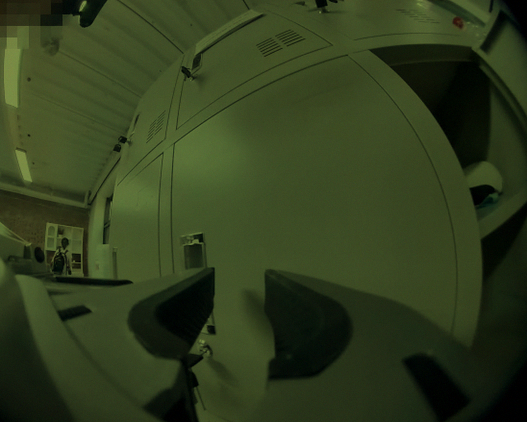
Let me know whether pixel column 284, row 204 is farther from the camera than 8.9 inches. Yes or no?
no
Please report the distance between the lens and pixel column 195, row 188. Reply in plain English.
Pixel column 195, row 188 sits 5.8 inches from the camera.
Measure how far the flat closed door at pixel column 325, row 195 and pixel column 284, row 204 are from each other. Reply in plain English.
As the crow flies, the flat closed door at pixel column 325, row 195 to pixel column 284, row 204 is 1.2 inches.
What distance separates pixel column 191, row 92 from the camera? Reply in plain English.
The depth at pixel column 191, row 92 is 7.7 inches.
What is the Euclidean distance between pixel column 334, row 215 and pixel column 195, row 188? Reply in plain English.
The distance of pixel column 334, row 215 from pixel column 195, row 188 is about 5.3 inches.
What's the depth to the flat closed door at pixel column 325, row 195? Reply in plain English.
From where the picture was taken, the flat closed door at pixel column 325, row 195 is about 3.9 inches away.
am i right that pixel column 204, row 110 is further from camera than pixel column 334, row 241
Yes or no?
yes
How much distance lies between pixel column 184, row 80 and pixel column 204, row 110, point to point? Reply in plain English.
Measured in 3D, the distance from pixel column 184, row 80 to pixel column 204, row 110 is 7.3 inches.
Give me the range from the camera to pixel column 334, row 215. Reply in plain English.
The camera is separated from pixel column 334, row 215 by 3.8 inches.
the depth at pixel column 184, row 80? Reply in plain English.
The camera is separated from pixel column 184, row 80 by 8.8 inches.
